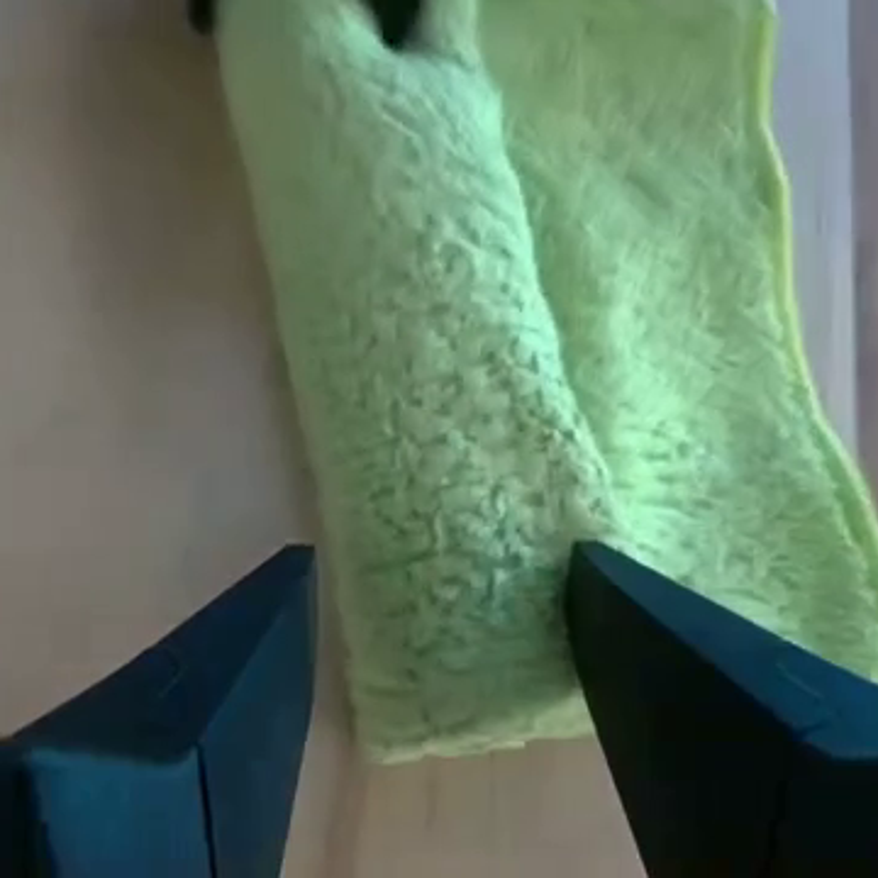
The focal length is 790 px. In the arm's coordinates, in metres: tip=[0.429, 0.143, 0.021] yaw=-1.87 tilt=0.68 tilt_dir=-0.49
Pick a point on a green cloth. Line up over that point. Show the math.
Green cloth: pixel (506, 203)
Where the gripper would land: (440, 577)
Offset right in the picture ≈ 0.012 m
Offset up in the picture ≈ 0.057 m
Picture right, in the arm's axes = (cos(yaw), sin(yaw)) = (cos(-1.87), sin(-1.87)) = (-0.295, -0.956)
Picture up, in the arm's axes = (-sin(yaw), cos(yaw)) = (0.956, -0.295)
Move = offset right × picture right + offset up × picture up = 0.012 × (-0.295, -0.956) + 0.057 × (0.956, -0.295) = (0.051, -0.028) m
Target = tip + move = (0.429, 0.143) + (0.051, -0.028) = (0.480, 0.115) m
Length of the move = √(0.051² + (-0.028)²) = 0.058 m
Lined up before the move (within 0.02 m)? 0.058 ≥ 0.02, so no
